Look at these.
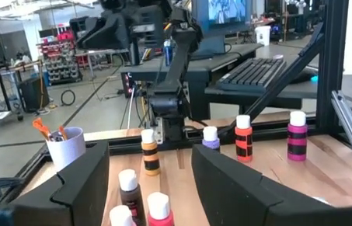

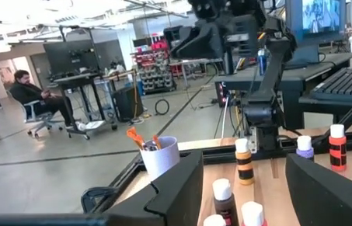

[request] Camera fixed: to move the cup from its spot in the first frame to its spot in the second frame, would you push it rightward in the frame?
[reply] yes
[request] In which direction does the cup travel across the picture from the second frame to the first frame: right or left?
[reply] left
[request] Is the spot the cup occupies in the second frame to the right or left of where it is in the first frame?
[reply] right
